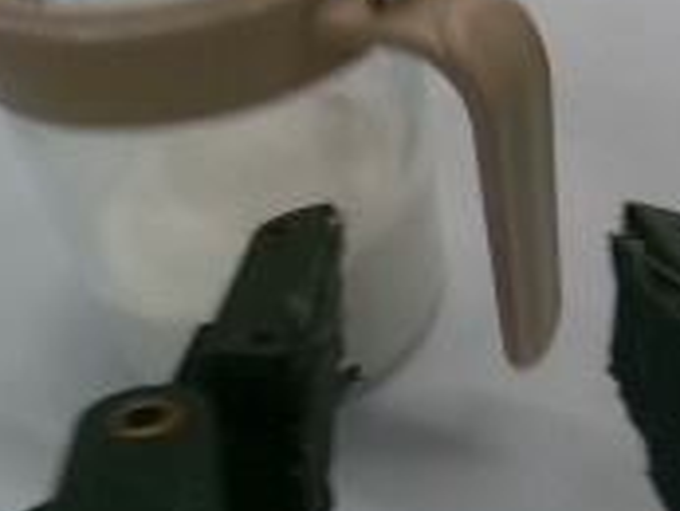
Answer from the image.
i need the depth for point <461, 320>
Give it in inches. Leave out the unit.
7.7
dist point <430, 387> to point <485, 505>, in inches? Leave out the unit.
1.2
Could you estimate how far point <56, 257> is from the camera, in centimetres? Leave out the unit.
23.3
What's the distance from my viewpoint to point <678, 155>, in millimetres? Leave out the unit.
225
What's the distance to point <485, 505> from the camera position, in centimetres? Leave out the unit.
16.3
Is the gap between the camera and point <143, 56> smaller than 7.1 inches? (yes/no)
yes
